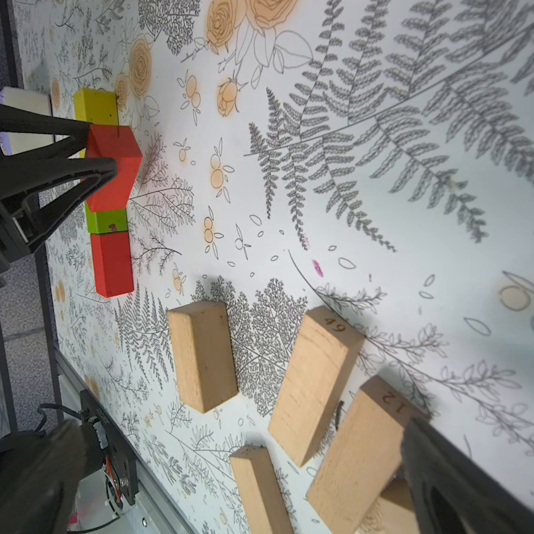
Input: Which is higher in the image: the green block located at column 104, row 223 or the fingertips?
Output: the green block located at column 104, row 223
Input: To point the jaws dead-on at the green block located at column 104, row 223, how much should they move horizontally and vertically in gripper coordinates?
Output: left 12.9 cm; down 3.1 cm
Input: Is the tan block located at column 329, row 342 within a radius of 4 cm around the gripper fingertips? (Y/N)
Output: N
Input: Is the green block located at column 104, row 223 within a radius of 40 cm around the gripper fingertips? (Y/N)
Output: Y
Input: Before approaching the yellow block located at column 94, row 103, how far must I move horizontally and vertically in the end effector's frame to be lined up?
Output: left 13.1 cm; up 6.6 cm
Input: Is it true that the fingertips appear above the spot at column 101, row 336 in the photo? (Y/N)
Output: N
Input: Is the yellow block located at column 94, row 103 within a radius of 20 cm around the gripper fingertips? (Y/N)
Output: N
